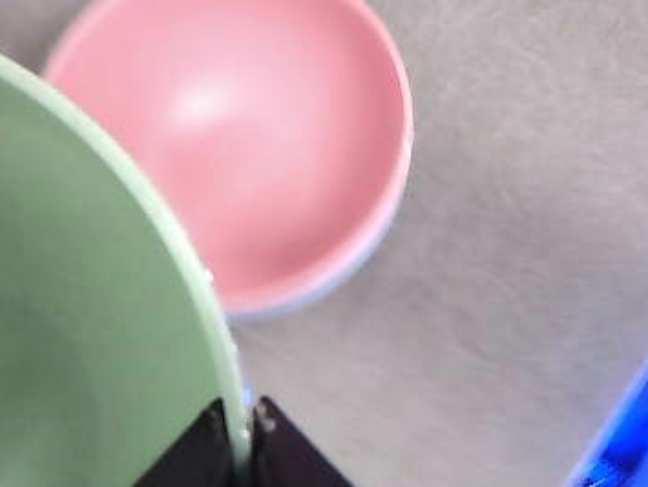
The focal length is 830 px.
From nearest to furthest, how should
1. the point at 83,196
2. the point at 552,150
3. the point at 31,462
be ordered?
the point at 83,196 → the point at 31,462 → the point at 552,150

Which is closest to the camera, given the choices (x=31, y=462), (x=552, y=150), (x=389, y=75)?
(x=31, y=462)

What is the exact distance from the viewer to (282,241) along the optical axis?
38.2 centimetres

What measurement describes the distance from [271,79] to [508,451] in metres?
0.206

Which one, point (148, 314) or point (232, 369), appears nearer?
point (232, 369)

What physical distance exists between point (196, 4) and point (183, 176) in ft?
0.266

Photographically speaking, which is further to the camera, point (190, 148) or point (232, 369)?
point (190, 148)

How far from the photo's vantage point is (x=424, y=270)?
40.6cm

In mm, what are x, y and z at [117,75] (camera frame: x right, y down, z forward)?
(-97, -79, 385)

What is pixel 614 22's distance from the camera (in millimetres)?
428

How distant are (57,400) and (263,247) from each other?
215 mm

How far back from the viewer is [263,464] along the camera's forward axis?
0.106 meters

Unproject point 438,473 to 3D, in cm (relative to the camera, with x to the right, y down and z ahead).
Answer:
(5.2, 10.5, 38.5)

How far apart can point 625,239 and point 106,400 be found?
302 millimetres

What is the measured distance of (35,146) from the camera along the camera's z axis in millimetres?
147

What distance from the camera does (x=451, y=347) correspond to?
39.7cm

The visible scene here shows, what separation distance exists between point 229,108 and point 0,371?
25.8cm

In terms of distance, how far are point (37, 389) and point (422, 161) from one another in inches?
10.94

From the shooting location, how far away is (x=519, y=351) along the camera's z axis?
0.395 metres

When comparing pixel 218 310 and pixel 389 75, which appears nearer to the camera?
pixel 218 310

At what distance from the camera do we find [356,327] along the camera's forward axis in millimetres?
402

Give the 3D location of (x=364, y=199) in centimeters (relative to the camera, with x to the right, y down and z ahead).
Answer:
(1.7, -1.9, 36.2)

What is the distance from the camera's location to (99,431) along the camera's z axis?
16.9 cm
